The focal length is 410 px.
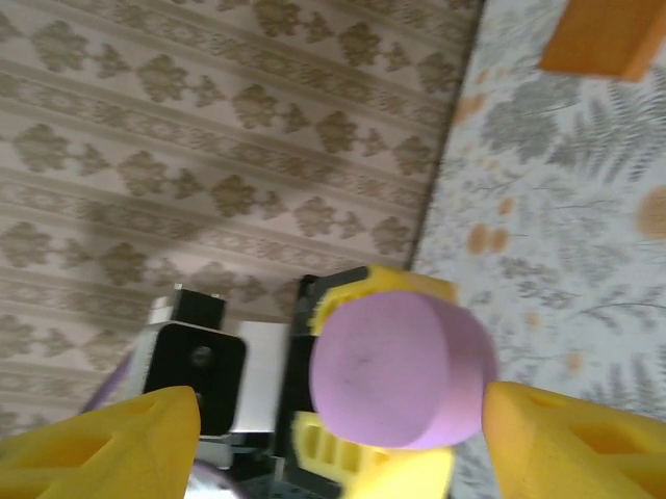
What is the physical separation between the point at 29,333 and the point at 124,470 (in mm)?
698

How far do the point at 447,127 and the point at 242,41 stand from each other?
0.361m

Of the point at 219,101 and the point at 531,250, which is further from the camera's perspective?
the point at 219,101

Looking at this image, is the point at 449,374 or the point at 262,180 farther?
the point at 262,180

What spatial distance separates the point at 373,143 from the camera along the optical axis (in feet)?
2.222

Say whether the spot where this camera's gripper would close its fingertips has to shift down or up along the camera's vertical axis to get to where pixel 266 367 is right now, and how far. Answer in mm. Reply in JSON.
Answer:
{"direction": "down", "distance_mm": 22}

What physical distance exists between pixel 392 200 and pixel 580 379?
0.437 metres

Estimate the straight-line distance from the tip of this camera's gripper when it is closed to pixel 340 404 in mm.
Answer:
22

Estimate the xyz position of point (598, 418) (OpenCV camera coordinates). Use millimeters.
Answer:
(47, 30, 71)

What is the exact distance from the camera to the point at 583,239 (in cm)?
34.4

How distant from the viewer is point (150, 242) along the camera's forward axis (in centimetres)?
62.5

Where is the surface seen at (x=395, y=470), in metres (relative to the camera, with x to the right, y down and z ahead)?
(0.017, 0.063, 0.114)

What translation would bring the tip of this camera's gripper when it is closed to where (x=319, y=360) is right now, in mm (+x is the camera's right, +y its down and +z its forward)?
(-6, -1, 33)

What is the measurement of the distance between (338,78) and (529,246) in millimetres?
410

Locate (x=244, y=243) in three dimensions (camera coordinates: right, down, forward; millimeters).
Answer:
(-148, -9, 656)

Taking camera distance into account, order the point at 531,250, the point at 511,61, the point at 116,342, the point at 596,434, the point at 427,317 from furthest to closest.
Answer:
the point at 116,342, the point at 511,61, the point at 531,250, the point at 427,317, the point at 596,434

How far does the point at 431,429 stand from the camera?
90mm

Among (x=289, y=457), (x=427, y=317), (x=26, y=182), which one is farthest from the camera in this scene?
(x=26, y=182)

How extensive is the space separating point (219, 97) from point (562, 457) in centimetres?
64.6

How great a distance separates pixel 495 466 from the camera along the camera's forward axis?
0.088 meters

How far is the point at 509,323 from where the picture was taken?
1.337 ft

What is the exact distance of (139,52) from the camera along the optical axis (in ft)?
1.900

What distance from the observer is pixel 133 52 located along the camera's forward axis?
1.895 feet

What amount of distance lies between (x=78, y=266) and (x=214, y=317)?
0.541 meters

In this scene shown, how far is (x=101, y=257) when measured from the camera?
61.2 centimetres

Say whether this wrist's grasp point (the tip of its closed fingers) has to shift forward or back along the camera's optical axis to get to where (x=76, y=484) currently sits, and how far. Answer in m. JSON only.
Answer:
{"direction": "back", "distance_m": 0.037}

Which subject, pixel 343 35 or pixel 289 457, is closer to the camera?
pixel 289 457
